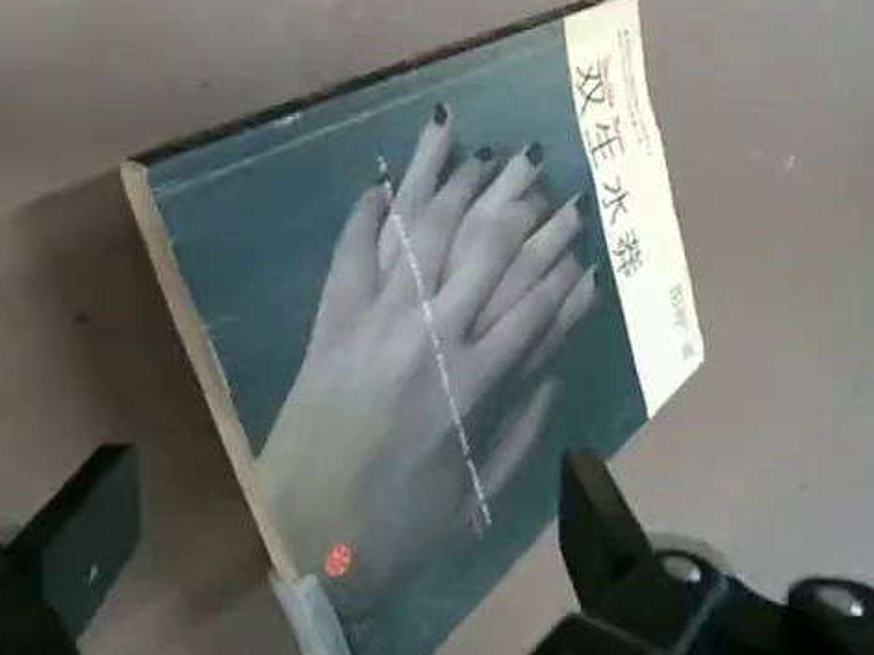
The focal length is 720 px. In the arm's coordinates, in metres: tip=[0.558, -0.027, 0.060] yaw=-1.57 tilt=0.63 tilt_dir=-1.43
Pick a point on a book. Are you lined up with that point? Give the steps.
Book: pixel (418, 262)
Where the gripper would land, going straight down: (291, 424)
Offset right in the picture ~ 0.045 m
Offset up in the picture ~ 0.038 m
Picture right, in the arm's axes = (cos(yaw), sin(yaw)) = (cos(-1.57), sin(-1.57)) = (0.001, -1.000)
Picture up, in the arm's axes = (-sin(yaw), cos(yaw)) = (1.000, 0.001)
Move = offset right * picture right + offset up * picture up = 0.045 * (0.001, -1.000) + 0.038 * (1.000, 0.001) = (0.038, -0.045) m
Target = tip + move = (0.558, -0.027) + (0.038, -0.045) = (0.596, -0.072) m
Distance to move = sqrt(0.038**2 + (-0.045)**2) = 0.059 m
Lined up (within 0.02 m)? 0.059 >= 0.02, so no
